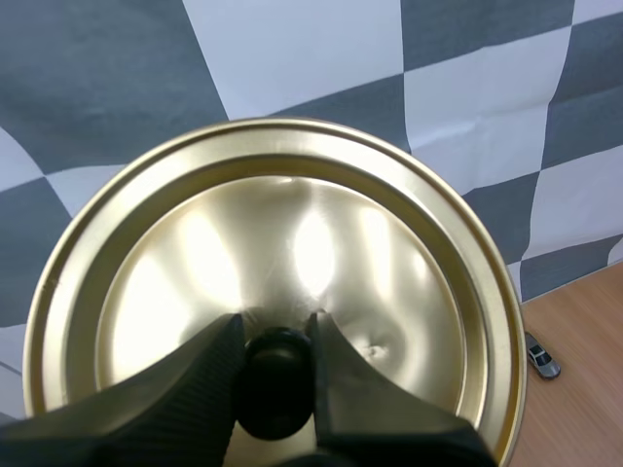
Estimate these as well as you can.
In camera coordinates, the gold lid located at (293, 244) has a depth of 148 millimetres.
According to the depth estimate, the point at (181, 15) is 270 millimetres from the camera.
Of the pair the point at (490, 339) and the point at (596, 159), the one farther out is the point at (596, 159).
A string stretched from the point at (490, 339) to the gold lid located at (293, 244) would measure 80 millimetres.
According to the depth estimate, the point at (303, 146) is 144 millimetres from the camera.
